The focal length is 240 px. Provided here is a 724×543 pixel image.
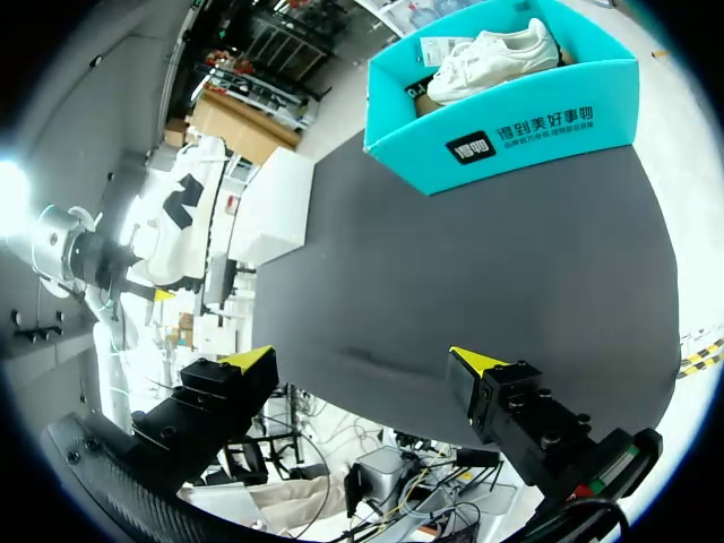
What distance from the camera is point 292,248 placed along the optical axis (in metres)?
0.713

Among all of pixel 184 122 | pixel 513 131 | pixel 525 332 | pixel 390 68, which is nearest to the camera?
pixel 513 131

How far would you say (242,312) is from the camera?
3248 millimetres

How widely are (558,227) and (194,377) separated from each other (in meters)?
0.369

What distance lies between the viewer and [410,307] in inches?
15.20

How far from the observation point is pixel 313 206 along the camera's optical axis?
689mm

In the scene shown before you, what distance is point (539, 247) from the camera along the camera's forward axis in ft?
0.831

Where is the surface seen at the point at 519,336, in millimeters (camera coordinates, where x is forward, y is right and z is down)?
(251, 200, 90)

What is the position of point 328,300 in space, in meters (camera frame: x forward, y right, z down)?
(0.546, -0.081, 0.077)

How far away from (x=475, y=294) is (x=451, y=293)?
3.9 cm

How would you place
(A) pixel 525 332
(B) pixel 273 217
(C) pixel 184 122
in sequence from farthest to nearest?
(C) pixel 184 122
(B) pixel 273 217
(A) pixel 525 332

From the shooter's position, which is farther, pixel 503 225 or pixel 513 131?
pixel 503 225

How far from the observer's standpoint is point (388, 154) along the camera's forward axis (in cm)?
30.0

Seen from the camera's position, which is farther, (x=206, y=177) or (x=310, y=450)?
(x=310, y=450)

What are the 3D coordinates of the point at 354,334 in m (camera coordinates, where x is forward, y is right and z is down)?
(0.467, -0.018, 0.135)

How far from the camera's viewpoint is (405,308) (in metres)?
0.393

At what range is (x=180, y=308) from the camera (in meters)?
3.255

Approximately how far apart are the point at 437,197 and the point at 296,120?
3.437m

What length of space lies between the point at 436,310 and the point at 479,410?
29.2 centimetres

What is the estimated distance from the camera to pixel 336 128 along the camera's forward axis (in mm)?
2363

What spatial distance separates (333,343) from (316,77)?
4.995m

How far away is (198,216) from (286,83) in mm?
3827
